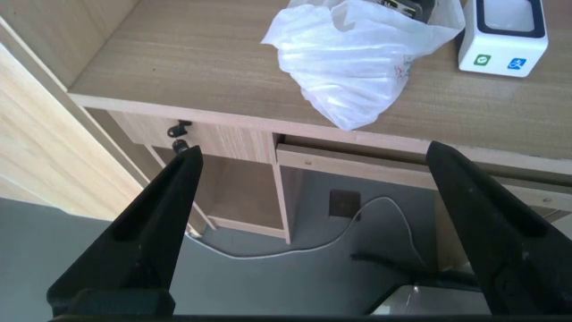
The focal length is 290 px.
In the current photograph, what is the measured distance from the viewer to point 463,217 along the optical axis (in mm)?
100

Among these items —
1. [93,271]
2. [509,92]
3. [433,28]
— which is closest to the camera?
[93,271]

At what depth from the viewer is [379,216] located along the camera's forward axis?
3.246 ft

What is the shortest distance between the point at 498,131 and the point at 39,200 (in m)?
1.338

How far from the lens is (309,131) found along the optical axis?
1.239ft

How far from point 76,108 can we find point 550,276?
0.556 m

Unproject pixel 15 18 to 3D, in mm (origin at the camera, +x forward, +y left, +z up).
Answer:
(347, 322, 178)

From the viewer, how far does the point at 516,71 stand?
39.0cm

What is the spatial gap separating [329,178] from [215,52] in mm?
724

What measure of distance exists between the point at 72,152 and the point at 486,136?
0.685 meters

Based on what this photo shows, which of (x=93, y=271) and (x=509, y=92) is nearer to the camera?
(x=93, y=271)

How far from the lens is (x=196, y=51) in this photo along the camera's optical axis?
455 mm

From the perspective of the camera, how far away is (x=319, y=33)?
310 millimetres

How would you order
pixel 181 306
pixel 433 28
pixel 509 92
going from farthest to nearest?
1. pixel 181 306
2. pixel 509 92
3. pixel 433 28

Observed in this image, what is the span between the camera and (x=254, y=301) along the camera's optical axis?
87.3 centimetres

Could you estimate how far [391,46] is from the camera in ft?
1.042

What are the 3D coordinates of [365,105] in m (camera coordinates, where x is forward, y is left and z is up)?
(0.340, -0.093, 0.072)

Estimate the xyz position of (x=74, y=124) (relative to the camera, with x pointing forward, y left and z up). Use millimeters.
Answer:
(467, 340, 68)

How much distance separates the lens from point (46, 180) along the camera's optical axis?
724mm

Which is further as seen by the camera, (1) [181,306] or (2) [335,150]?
(1) [181,306]

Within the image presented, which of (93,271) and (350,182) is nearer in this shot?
(93,271)

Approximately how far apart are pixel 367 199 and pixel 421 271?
27.4 cm

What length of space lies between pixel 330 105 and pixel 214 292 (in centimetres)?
76.2
